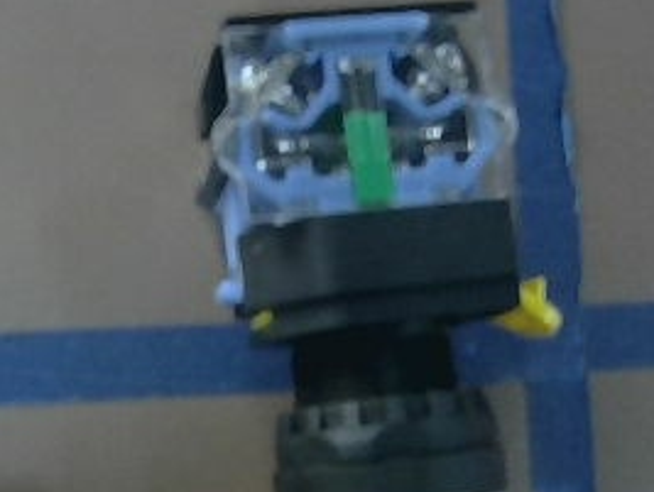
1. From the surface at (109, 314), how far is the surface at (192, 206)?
1.9 centimetres
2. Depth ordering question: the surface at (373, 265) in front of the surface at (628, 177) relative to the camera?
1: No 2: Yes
2
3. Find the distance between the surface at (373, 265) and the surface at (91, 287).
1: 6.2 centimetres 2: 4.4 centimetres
2
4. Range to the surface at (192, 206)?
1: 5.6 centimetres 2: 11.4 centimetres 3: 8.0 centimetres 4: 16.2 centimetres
4
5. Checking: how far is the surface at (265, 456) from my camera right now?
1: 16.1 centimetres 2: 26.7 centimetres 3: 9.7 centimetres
1
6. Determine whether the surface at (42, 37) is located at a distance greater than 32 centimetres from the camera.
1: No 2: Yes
1
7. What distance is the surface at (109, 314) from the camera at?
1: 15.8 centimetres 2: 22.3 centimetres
1
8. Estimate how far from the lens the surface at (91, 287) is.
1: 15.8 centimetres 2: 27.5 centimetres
1
